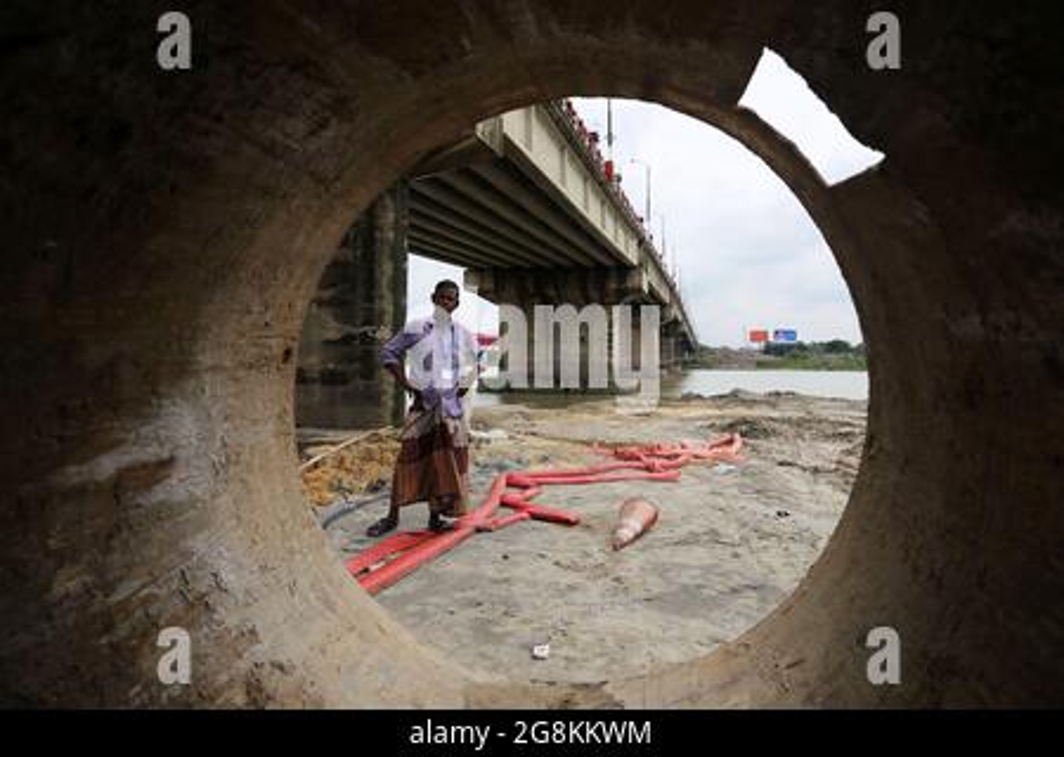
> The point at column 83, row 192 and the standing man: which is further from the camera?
the standing man
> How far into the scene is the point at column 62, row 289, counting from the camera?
about 2.02 m
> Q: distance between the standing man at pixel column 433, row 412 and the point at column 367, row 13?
about 3.00 m
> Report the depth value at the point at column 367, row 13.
about 2.11 m
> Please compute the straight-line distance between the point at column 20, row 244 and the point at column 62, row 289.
about 0.15 m
